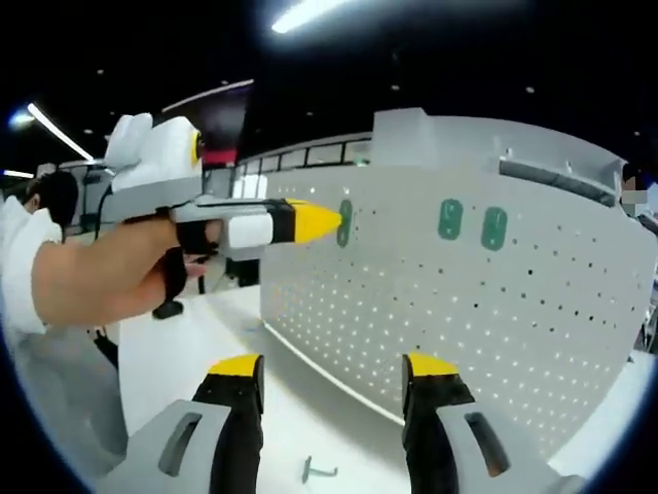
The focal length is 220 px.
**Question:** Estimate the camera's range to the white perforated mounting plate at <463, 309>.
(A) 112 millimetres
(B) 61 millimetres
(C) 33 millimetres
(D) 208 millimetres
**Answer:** (D) 208 millimetres

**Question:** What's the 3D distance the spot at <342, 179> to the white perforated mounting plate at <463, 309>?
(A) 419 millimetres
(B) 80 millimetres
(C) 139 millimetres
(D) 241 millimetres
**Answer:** (D) 241 millimetres

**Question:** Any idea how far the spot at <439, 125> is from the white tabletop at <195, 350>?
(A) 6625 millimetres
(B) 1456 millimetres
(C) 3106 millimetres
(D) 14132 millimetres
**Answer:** (C) 3106 millimetres

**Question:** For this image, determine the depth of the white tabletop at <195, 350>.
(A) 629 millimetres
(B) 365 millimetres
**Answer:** (B) 365 millimetres

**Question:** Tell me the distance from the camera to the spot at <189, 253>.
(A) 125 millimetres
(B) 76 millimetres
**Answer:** (A) 125 millimetres

